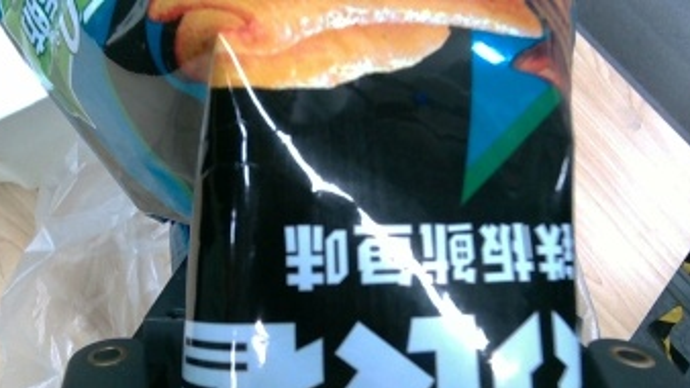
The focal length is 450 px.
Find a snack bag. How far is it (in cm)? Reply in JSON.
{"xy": [384, 346], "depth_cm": 5.9}
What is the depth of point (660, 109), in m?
1.349
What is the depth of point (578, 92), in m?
0.373
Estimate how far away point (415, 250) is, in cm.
6.0
